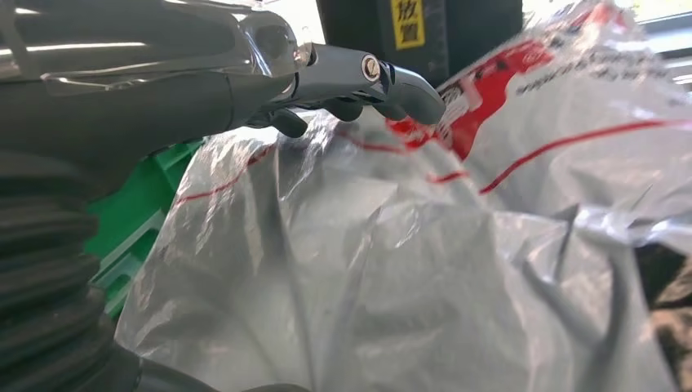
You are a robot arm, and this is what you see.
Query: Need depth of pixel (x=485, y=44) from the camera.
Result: It's roughly 23.5 centimeters from the lens.
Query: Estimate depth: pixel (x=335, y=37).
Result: It's about 25.7 centimeters away.
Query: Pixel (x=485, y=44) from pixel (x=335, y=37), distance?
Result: I get 10.4 centimeters.
